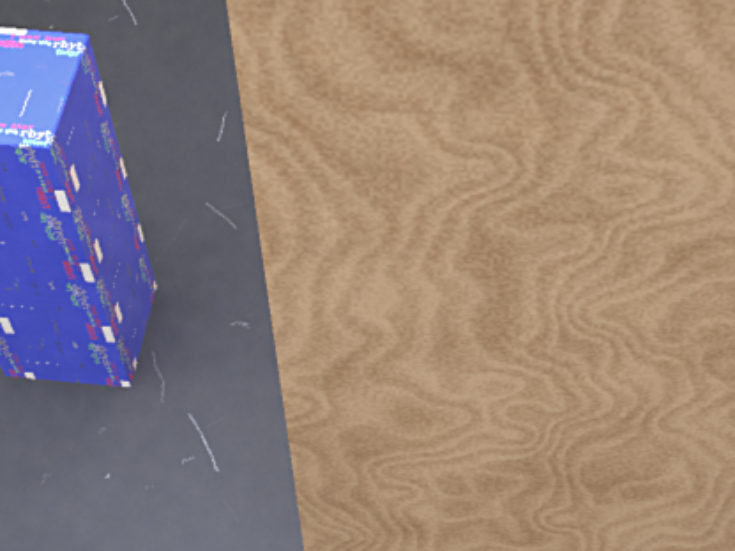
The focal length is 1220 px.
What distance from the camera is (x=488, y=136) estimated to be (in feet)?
1.087

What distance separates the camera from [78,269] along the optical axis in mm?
587

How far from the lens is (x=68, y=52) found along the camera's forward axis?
55.0 centimetres

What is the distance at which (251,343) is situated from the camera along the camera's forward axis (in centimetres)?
69.1

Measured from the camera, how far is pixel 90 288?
1.967 ft

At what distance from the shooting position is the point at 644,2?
290 mm

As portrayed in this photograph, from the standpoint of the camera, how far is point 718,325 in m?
0.397

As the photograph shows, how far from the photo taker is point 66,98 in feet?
1.752

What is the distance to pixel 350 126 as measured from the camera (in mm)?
332
